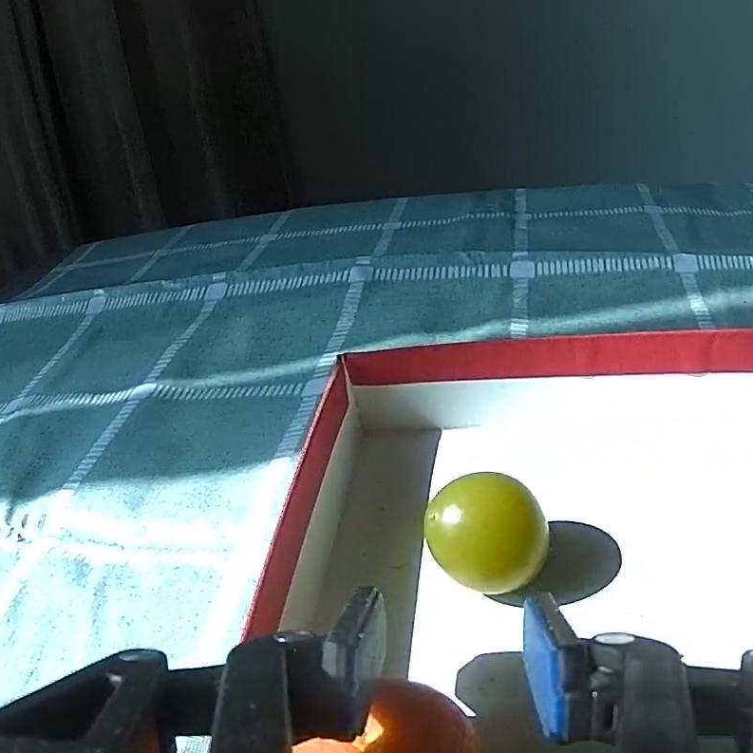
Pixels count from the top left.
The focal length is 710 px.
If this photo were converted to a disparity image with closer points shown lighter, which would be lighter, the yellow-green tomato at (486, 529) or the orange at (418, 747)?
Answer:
The orange
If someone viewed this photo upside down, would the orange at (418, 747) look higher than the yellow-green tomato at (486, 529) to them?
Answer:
Yes
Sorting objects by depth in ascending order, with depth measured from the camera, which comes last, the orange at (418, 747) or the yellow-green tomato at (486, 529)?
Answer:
The yellow-green tomato
